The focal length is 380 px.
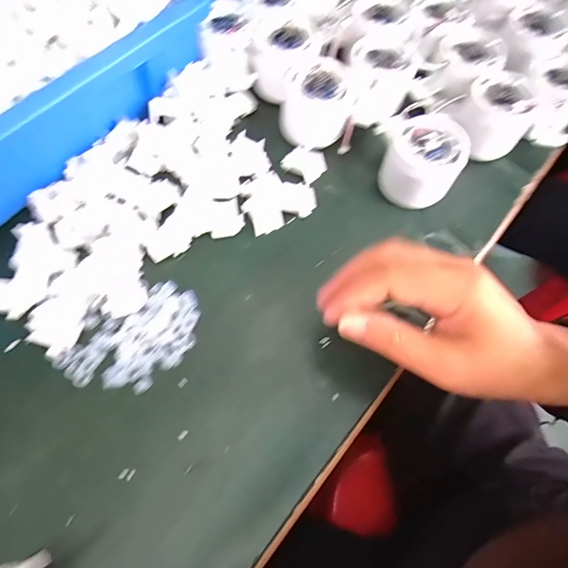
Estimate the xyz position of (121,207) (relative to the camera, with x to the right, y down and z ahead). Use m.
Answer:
(-0.135, -0.063, 0.319)

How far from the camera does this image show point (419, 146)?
11.71 inches

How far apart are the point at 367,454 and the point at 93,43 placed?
529 millimetres

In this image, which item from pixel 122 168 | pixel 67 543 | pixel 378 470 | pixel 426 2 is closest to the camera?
pixel 67 543

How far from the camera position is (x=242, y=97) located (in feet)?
1.181

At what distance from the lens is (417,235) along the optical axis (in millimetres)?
324

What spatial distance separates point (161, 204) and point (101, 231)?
0.169 feet

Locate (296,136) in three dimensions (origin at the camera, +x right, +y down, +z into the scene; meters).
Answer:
(0.011, -0.134, 0.348)

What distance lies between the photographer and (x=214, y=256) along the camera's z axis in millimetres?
318

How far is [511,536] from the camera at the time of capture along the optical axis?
297mm

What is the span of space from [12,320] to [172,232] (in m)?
0.132

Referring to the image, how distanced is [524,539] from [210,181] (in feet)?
1.235

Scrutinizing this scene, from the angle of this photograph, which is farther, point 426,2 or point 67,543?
point 426,2

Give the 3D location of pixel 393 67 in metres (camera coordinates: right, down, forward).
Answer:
(0.097, -0.193, 0.340)

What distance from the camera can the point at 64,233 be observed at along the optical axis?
304mm

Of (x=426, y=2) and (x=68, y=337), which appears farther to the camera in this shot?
(x=426, y=2)

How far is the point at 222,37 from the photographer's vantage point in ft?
1.143

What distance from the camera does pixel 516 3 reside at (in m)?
0.369

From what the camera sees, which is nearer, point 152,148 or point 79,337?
point 79,337

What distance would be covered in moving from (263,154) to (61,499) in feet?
0.964

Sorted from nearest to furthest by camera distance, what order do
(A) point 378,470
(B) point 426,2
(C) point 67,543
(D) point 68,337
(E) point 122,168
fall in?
1. (C) point 67,543
2. (D) point 68,337
3. (E) point 122,168
4. (B) point 426,2
5. (A) point 378,470

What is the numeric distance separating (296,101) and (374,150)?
81 mm

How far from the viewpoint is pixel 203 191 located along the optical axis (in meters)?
0.324
